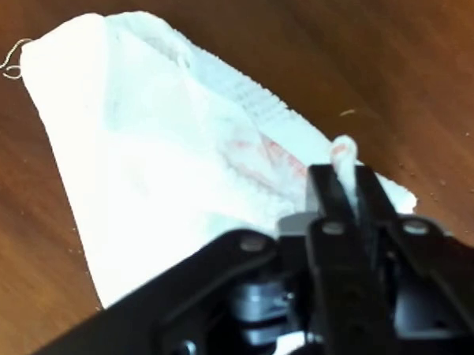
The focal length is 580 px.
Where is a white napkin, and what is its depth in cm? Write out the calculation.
Position in the image: (183, 147)
Endpoints: (60, 175), (263, 87)
Apparent size = √((263 − 60)² + (175 − 87)²) = 221 px
True size ≈ 10.7 cm
Depth = focal length × true size / apparent size = 580 × 10.7 / 221 = 28.1 cm
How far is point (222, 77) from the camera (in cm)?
26.3
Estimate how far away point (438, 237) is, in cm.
12.5
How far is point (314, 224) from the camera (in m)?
0.13
